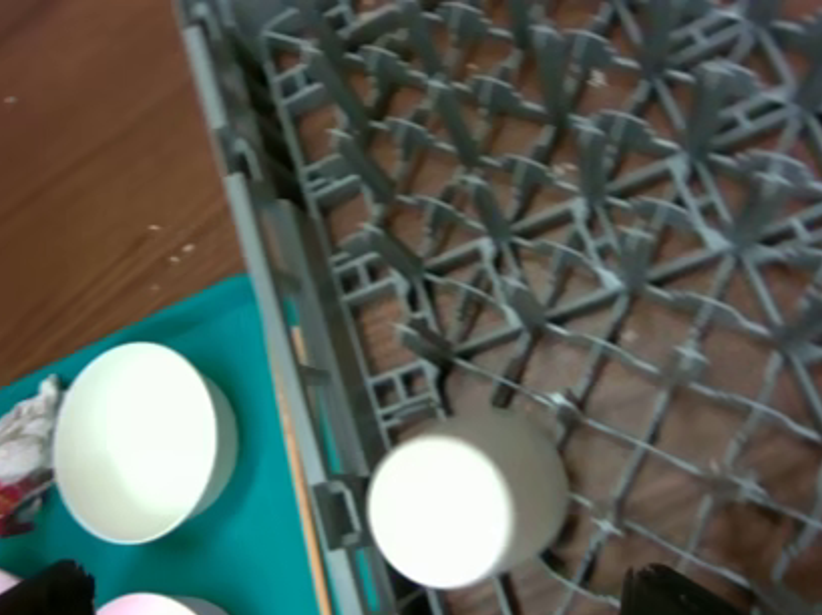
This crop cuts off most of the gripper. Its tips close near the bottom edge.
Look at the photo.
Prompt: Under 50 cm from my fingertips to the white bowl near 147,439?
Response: yep

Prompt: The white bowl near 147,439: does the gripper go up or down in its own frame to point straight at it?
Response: You'd move down.

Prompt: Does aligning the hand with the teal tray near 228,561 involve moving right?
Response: nope

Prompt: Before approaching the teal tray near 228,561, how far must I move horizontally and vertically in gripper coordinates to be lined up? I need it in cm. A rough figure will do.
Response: Shift 8 cm to the left and 21 cm down.

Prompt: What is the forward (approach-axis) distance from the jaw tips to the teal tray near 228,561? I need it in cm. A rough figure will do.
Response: It's 25 cm.

